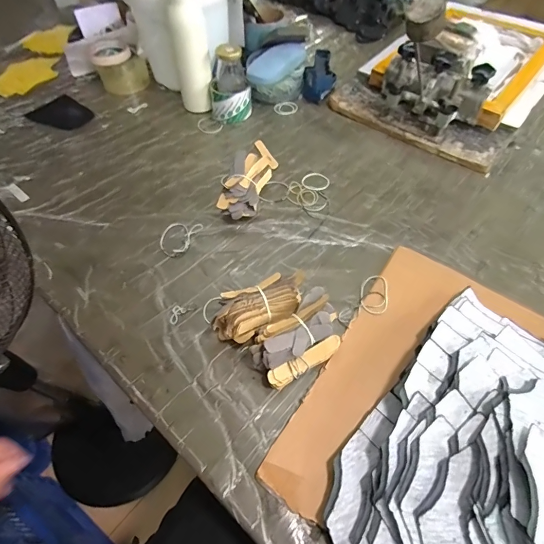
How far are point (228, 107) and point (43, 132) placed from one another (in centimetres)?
38.4

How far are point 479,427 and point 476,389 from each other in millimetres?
42

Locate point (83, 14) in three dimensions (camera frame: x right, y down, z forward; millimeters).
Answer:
(-422, -577, 814)

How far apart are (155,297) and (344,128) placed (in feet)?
1.665

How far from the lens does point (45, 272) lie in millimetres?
522

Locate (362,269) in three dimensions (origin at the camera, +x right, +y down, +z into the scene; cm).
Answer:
(13.3, -0.3, 53.0)

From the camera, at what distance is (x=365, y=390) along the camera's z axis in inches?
16.44

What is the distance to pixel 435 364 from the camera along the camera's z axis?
1.302 ft

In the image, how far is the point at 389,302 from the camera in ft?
1.597

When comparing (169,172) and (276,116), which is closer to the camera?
(169,172)

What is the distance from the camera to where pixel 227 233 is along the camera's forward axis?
56.9 cm

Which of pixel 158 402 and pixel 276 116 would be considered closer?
pixel 158 402

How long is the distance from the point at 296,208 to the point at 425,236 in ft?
0.682

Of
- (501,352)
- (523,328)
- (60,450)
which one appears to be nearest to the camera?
(501,352)

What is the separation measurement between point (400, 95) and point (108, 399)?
73.9 centimetres

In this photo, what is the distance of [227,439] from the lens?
1.289ft

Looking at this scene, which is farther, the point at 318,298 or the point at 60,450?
the point at 60,450

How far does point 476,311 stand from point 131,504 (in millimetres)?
1053

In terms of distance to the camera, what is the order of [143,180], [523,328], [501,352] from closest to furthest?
1. [501,352]
2. [523,328]
3. [143,180]

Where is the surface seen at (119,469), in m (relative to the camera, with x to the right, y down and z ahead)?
(-0.446, 0.579, 1.062)

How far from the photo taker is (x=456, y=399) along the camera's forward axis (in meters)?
0.360

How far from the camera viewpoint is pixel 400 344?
44.9cm

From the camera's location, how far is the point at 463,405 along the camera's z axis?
35.9cm
